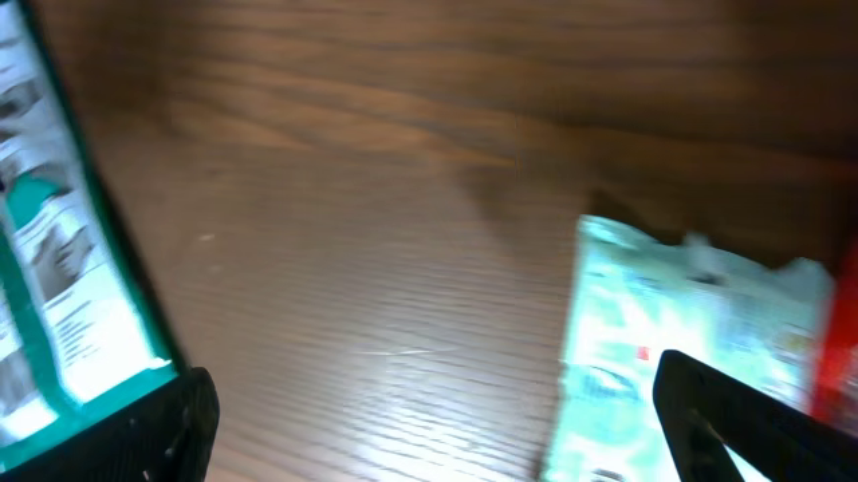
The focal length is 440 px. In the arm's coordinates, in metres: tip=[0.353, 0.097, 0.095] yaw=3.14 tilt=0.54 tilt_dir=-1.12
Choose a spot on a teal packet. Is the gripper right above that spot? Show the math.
Teal packet: pixel (87, 348)
Spot straight below the gripper: (484, 327)
Gap right in the image ≈ -0.216 m
Gap up in the image ≈ -0.019 m
Image right, in the arm's axes = (cos(yaw), sin(yaw)) = (cos(3.14), sin(3.14)) = (-1.000, 0.002)
Image up, in the arm's axes = (-sin(yaw), cos(yaw)) = (-0.002, -1.000)
Move = gap right * image right + gap up * image up = -0.216 * (-1.000, 0.002) + (-0.019) * (-0.002, -1.000) = (0.216, 0.019) m
New position = tip + move = (0.353, 0.097) + (0.216, 0.019) = (0.569, 0.116) m
Distance to move = sqrt(0.216^2 + 0.019^2) = 0.217 m
Lined up (within 0.02 m)? 0.217 >= 0.02, so no
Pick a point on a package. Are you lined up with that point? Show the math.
Package: pixel (687, 299)
Spot straight below the gripper: (484, 327)
Gap right in the image ≈ 0.075 m
Gap up in the image ≈ 0.016 m
Image right, in the arm's axes = (cos(yaw), sin(yaw)) = (cos(3.14), sin(3.14)) = (-1.000, 0.002)
Image up, in the arm's axes = (-sin(yaw), cos(yaw)) = (-0.002, -1.000)
Move = gap right * image right + gap up * image up = 0.075 * (-1.000, 0.002) + 0.016 * (-0.002, -1.000) = (-0.075, -0.016) m
New position = tip + move = (0.353, 0.097) + (-0.075, -0.016) = (0.278, 0.081) m
Distance to move = sqrt((-0.075)^2 + (-0.016)^2) = 0.077 m
Lined up (within 0.02 m)? 0.077 >= 0.02, so no
